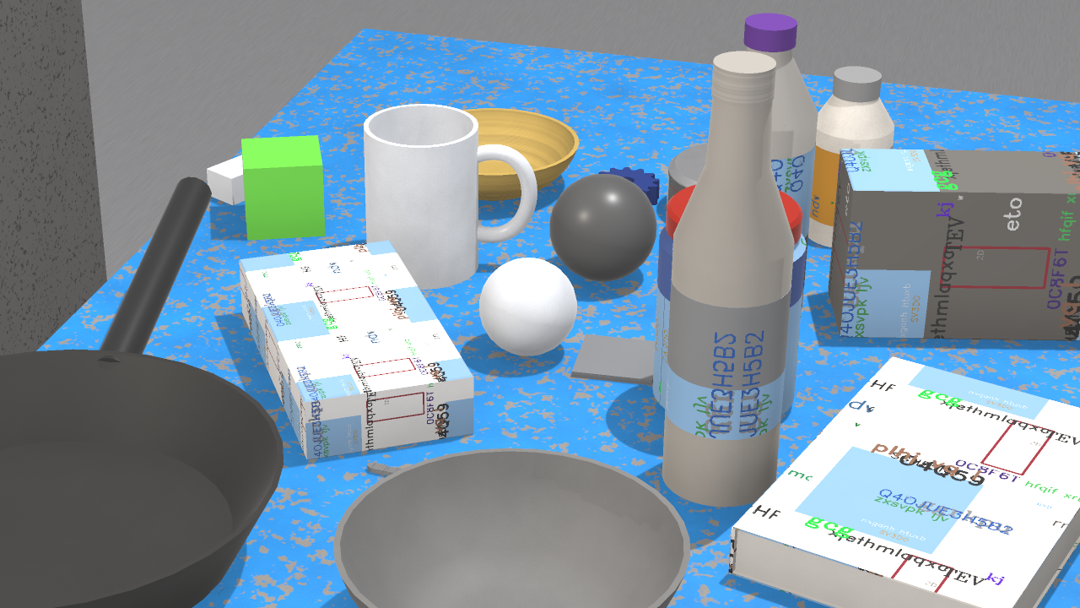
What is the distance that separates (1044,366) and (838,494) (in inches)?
9.32

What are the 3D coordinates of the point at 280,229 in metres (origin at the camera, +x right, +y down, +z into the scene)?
(-0.168, -0.048, 1.334)

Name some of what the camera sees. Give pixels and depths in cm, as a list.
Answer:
- ball [527,306]: 116.5 cm

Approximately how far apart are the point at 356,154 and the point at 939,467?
565mm

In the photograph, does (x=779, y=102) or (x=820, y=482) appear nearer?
(x=820, y=482)

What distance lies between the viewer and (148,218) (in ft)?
9.128

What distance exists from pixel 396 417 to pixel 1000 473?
316 millimetres

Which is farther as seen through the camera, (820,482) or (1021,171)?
(1021,171)

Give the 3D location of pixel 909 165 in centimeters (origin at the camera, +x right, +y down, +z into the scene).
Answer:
(21.7, -8.1, 121.3)

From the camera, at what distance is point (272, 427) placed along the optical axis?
1.036 metres

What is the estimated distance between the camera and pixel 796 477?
1.034m

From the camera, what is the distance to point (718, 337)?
1.016 meters

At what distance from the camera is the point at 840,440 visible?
1067mm

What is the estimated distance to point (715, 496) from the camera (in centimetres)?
105.7

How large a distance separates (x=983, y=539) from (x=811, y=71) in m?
2.386

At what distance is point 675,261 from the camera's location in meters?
1.021

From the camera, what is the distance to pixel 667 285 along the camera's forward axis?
110.4 cm

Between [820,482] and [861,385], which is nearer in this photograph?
[820,482]
